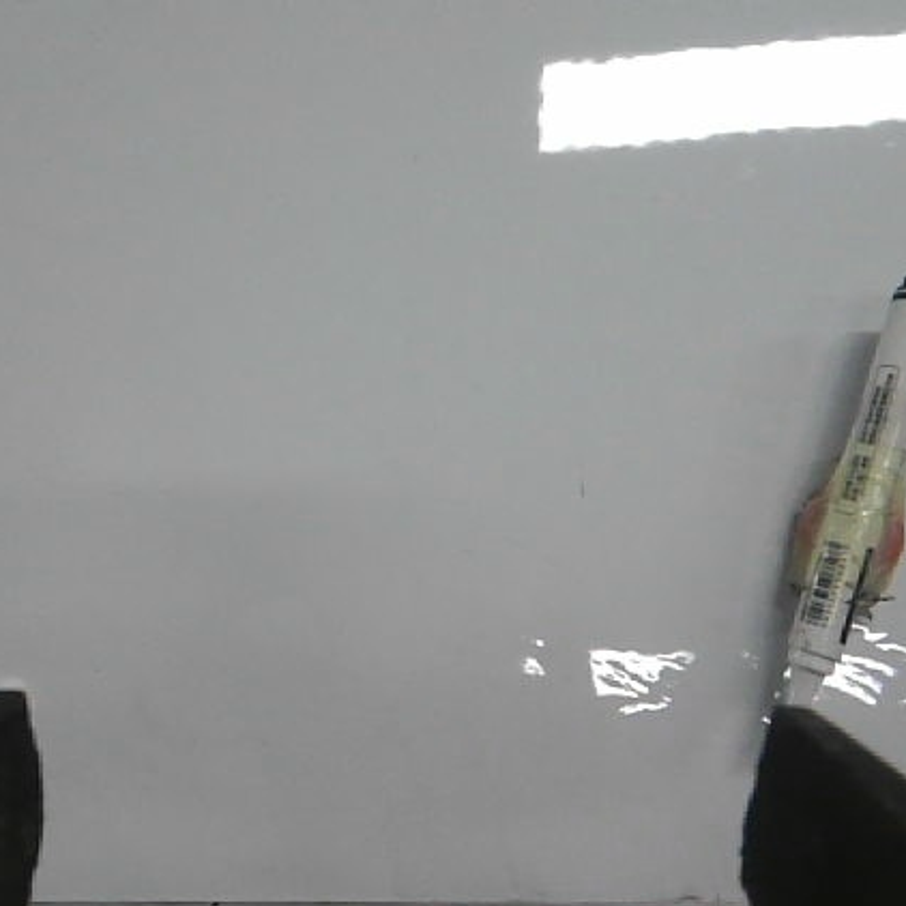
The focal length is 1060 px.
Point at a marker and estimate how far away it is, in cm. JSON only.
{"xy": [851, 527], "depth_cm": 29.6}
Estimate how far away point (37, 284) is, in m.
0.35
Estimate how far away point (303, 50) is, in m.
0.35
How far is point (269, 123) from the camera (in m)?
0.35
